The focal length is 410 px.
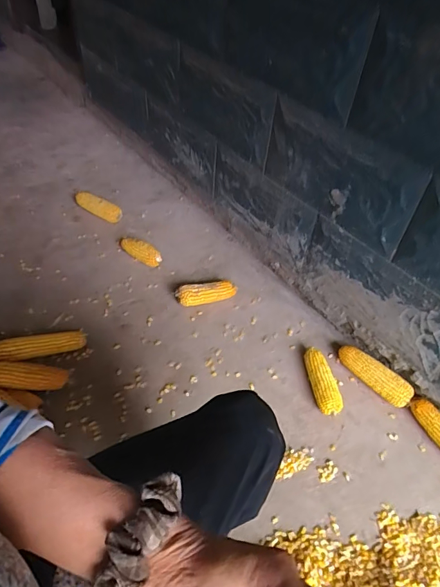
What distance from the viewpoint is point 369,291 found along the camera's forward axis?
93.8 centimetres

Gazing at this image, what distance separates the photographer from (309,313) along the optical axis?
3.850ft

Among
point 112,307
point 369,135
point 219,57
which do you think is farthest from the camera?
point 112,307

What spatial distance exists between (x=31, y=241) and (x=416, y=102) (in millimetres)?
1147

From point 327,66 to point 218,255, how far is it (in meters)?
0.642

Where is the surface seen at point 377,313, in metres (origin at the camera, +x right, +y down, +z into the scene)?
(0.368, 0.046, 0.954)

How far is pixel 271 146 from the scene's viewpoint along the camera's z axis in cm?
102.2

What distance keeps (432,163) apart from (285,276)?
0.550 m

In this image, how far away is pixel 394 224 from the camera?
0.804 metres

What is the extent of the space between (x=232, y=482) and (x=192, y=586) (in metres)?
0.219

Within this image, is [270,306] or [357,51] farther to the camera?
[270,306]

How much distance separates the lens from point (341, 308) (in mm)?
1048

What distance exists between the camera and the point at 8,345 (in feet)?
3.038

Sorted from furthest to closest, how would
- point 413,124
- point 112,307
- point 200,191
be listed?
point 200,191 > point 112,307 > point 413,124

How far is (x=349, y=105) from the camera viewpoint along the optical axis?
2.665 feet

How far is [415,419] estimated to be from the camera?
960 millimetres

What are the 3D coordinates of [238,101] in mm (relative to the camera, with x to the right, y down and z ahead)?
(48, -508, 1084)

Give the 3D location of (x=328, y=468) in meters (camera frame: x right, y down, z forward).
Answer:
(0.232, 0.374, 0.878)

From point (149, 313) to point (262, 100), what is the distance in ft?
2.066

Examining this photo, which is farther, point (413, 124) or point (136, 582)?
point (413, 124)

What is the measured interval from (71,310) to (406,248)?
33.51 inches

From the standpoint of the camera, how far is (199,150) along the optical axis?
129.1 centimetres
